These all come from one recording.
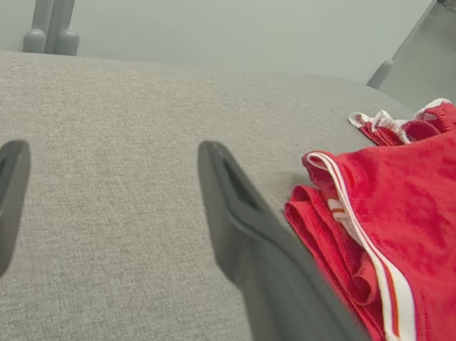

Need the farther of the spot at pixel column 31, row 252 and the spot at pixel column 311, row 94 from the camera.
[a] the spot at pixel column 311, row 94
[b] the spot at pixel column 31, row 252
a
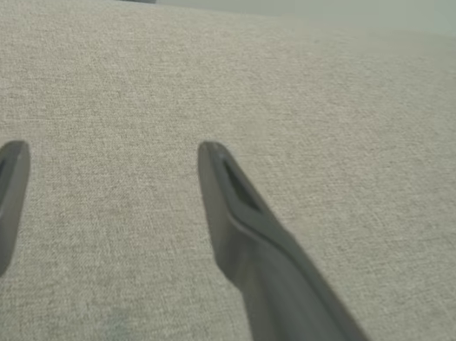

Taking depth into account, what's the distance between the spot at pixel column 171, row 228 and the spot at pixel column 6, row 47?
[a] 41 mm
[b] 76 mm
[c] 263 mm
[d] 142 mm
d
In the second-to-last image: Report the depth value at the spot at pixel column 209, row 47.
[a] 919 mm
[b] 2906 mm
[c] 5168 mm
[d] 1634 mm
a
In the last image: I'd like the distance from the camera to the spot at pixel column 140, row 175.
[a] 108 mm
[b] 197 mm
b
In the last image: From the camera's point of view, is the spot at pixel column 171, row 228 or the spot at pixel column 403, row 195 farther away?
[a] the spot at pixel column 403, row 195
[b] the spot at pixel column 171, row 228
a
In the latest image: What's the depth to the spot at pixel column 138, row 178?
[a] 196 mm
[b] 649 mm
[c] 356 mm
a
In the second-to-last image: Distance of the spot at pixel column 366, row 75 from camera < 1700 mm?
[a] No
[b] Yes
b
